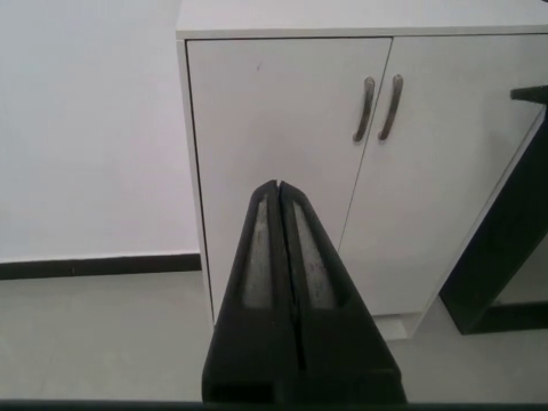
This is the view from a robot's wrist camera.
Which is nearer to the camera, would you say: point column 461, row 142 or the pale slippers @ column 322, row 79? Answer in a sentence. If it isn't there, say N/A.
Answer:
N/A
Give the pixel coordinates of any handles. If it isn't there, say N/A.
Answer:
column 365, row 110
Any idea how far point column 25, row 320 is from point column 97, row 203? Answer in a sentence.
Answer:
The actual distance between point column 25, row 320 and point column 97, row 203 is close to 0.374 m.
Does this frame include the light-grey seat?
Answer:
nope
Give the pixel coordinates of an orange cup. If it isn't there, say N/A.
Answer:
N/A
